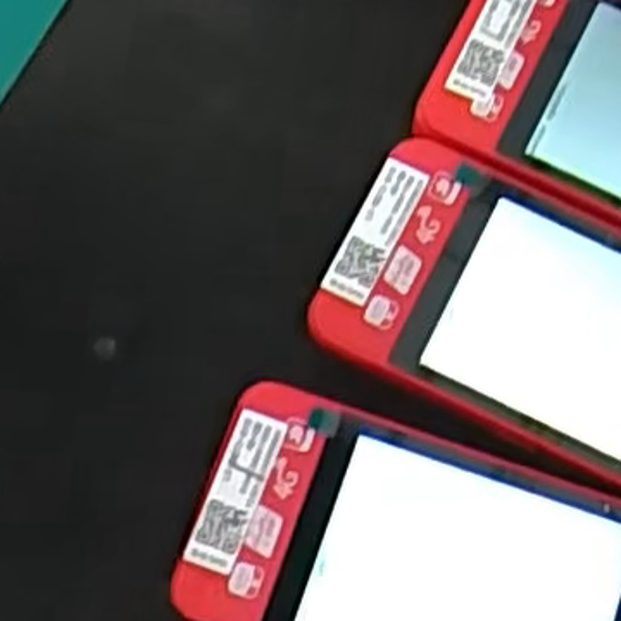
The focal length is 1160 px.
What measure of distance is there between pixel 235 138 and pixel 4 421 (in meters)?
0.100

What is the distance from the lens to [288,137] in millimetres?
331

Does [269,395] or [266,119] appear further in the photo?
[266,119]

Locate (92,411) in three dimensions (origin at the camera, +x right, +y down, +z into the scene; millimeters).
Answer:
(-58, 27, 317)

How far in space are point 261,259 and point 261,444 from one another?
5.4cm

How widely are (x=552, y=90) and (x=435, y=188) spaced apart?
4.4 centimetres

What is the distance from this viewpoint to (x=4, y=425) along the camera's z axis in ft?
1.035

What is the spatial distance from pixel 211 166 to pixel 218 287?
38 mm

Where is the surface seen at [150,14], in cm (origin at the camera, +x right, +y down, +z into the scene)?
(-4.6, -8.7, 34.7)

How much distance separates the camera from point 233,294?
0.317m

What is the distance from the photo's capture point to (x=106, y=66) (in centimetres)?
34.8

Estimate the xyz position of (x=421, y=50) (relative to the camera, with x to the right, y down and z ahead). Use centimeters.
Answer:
(3.1, -7.3, 32.4)

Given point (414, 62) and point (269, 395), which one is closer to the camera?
point (269, 395)

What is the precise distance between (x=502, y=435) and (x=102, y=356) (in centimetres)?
11.1

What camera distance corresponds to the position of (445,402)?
28.9 cm

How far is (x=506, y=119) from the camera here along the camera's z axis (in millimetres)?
309

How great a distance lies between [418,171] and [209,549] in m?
0.110

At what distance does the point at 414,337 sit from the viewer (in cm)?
29.8

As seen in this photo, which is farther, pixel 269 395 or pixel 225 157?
pixel 225 157

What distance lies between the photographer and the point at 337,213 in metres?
0.313

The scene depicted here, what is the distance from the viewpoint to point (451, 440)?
28.7 cm
